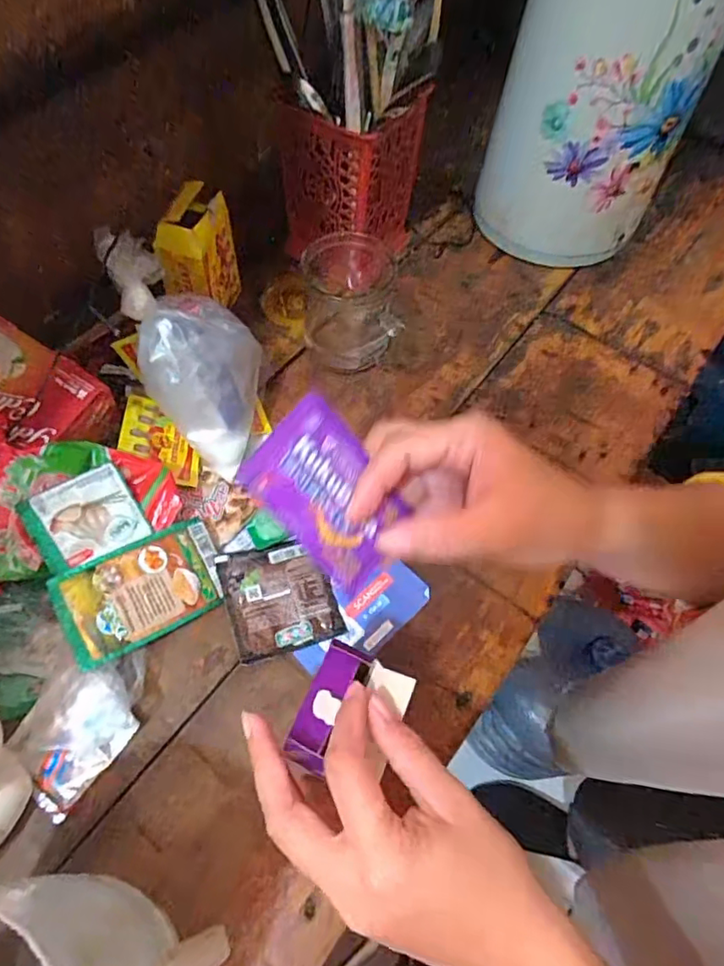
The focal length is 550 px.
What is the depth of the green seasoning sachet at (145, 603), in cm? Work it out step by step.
Edge pixels: (59, 621), (215, 552)
Actual size ≈ 11.2 cm
Apparent size = √((215 - 59)² + (621 - 552)²) = 171 px
Distance = focal length × actual size / apparent size = 550 × 11.2 / 171 = 36.0 cm
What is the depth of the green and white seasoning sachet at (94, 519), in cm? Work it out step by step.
Edge pixels: (35, 546), (133, 496)
Actual size ≈ 7.2 cm
Apparent size = √((133 - 35)² + (546 - 496)²) = 110 px
Distance = focal length × actual size / apparent size = 550 × 7.2 / 110 = 36.0 cm
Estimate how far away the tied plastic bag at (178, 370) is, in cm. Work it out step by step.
Edge pixels: (94, 235), (252, 428)
Actual size ≈ 17.9 cm
Apparent size = √((252 - 94)² + (428 - 235)²) = 249 px
Distance = focal length × actual size / apparent size = 550 × 17.9 / 249 = 39.5 cm
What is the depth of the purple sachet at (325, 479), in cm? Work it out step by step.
Edge pixels: (265, 438), (382, 560)
Actual size ≈ 7.4 cm
Apparent size = √((382 - 265)² + (560 - 438)²) = 169 px
Distance = focal length × actual size / apparent size = 550 × 7.4 / 169 = 24.1 cm
